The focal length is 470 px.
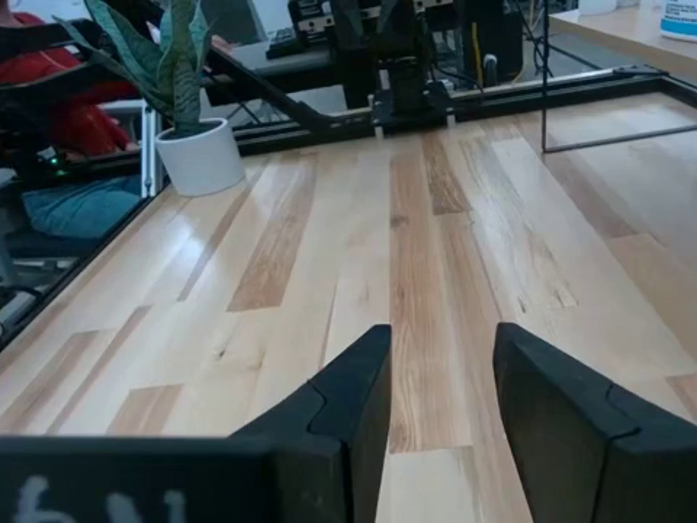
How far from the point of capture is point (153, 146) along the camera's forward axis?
0.666 meters

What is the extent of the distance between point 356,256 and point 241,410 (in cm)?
17.5

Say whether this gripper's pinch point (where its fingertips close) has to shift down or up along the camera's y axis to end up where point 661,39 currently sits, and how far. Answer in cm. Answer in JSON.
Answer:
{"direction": "up", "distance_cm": 16.5}

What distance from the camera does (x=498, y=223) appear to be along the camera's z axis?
421mm

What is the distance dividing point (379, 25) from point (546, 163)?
23.4 centimetres

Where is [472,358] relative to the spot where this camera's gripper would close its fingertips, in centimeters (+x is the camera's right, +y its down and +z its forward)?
(5.7, 4.2, 18.3)

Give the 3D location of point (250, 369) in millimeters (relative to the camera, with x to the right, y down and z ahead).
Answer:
(-66, 74, 328)

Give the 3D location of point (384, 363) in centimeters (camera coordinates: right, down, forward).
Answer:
(0.7, 1.9, 8.7)

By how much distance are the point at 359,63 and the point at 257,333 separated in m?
0.872

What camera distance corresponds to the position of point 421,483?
230mm

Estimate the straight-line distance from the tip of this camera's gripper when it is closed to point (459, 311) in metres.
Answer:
0.231

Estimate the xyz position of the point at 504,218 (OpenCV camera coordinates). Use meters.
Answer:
(0.146, -0.040, 0.426)

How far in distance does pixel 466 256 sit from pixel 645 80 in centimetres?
50.9

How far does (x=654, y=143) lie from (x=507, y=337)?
0.533 meters

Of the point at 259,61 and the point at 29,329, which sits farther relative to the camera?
the point at 259,61

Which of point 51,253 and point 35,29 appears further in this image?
point 35,29

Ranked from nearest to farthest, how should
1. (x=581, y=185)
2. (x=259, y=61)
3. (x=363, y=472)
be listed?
1. (x=363, y=472)
2. (x=581, y=185)
3. (x=259, y=61)

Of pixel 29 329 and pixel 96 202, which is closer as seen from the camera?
pixel 29 329

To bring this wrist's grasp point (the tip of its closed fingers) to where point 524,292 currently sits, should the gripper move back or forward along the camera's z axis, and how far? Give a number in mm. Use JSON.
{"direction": "forward", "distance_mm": 224}

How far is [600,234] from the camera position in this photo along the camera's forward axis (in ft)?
1.217

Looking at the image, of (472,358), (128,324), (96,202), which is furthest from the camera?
(96,202)

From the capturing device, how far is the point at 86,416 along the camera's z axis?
326 mm

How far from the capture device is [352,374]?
0.078 m

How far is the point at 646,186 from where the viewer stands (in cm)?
42.0

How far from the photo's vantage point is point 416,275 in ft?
1.250

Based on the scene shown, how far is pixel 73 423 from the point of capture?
322 mm

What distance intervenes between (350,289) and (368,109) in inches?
18.29
